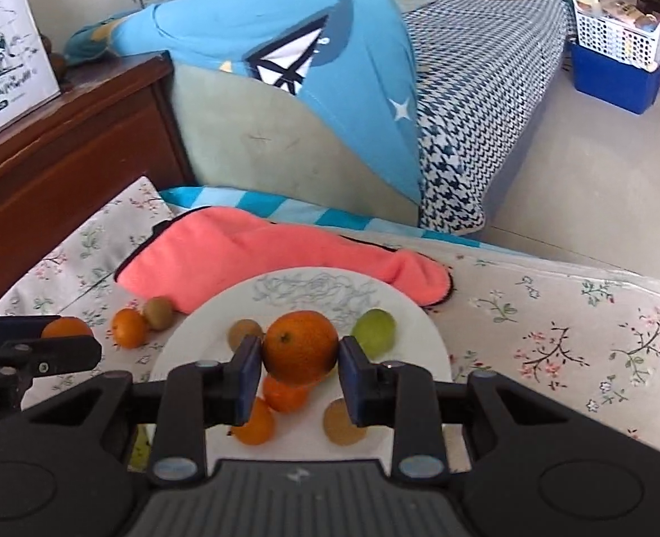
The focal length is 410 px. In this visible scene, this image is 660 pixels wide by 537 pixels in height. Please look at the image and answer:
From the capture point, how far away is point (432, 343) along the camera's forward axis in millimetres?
274

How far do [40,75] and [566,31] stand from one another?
1660 millimetres

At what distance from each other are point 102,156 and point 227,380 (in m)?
0.43

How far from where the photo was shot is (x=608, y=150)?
105.2cm

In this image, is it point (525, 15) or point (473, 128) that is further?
point (525, 15)

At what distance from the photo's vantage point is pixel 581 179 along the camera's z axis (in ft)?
3.16

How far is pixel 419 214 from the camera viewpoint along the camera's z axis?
447 millimetres

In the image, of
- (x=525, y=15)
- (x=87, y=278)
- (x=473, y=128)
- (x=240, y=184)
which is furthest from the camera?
(x=525, y=15)

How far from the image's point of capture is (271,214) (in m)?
0.46

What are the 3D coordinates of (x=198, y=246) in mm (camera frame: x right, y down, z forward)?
(-120, -20, 369)

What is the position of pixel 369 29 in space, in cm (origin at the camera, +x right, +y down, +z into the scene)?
(3.6, -19.6, 30.5)

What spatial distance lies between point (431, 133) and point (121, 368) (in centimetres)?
38.0

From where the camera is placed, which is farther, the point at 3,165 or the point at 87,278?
the point at 87,278

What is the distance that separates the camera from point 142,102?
449 millimetres

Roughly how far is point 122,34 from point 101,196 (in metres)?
0.24

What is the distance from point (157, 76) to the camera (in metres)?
0.44

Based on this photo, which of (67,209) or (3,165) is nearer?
(3,165)

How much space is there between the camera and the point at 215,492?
0.169ft

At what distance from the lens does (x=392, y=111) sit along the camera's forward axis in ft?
1.14

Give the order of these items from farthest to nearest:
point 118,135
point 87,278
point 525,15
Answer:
point 525,15
point 118,135
point 87,278

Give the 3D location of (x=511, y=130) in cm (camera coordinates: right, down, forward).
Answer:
(36.7, -26.9, 74.9)

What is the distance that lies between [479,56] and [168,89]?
541 mm

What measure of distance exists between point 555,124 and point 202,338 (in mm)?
1354
